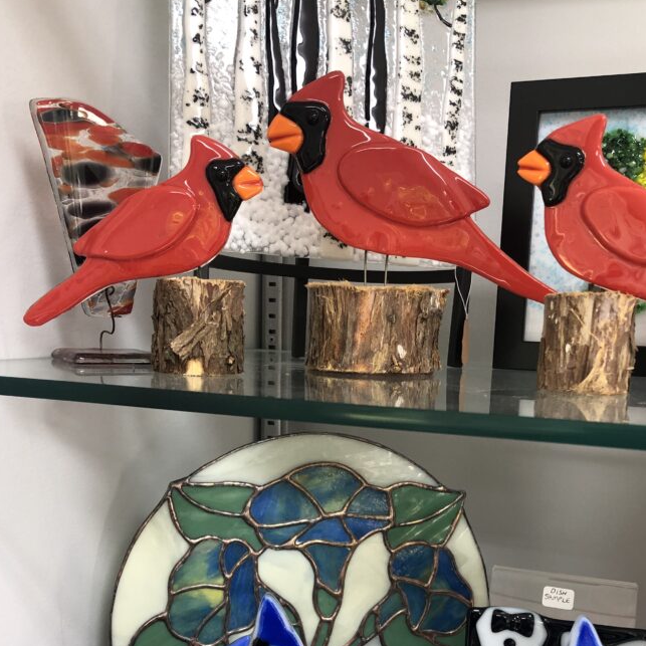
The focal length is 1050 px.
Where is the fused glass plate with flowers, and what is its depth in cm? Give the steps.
Location: (306, 555)
Endpoints: (118, 580), (479, 558)
Size in pixels = √((479 − 118)² + (580 − 558)²) = 362 px
Physical size ≈ 23.9 cm
Distance = focal length × physical size / size in pixels = 1050 × 23.9 / 362 = 69.3 cm
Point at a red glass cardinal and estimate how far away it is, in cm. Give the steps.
Location: (388, 190)
Endpoints: (280, 112), (540, 300)
Size in pixels = √((540 − 280)² + (300 − 112)²) = 321 px
Physical size ≈ 18.4 cm
Distance = focal length × physical size / size in pixels = 1050 × 18.4 / 321 = 60.2 cm
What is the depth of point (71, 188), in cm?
62.1
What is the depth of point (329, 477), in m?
0.699
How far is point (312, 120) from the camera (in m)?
0.597
